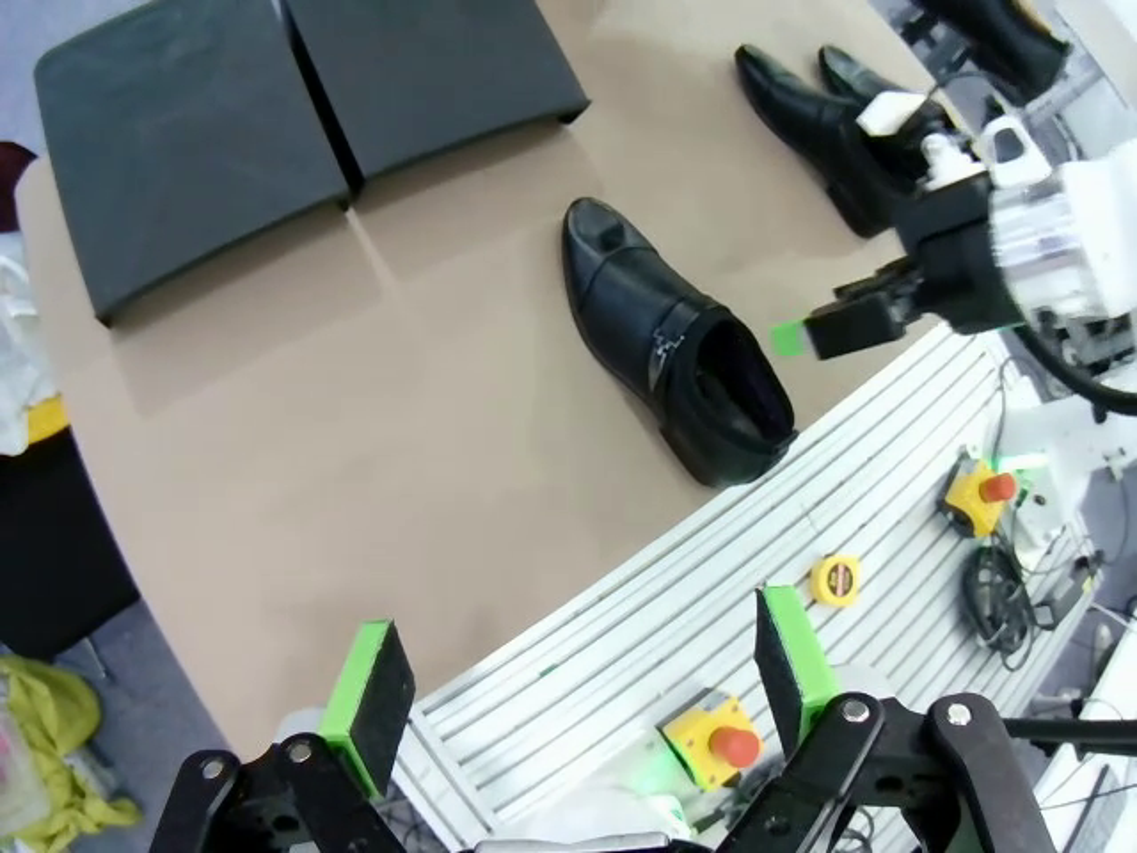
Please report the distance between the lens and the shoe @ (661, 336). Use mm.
474 mm
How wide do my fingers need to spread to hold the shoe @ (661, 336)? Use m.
0.098 m
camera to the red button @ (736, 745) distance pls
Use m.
0.536 m
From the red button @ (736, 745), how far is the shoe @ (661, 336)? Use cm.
37.3 cm
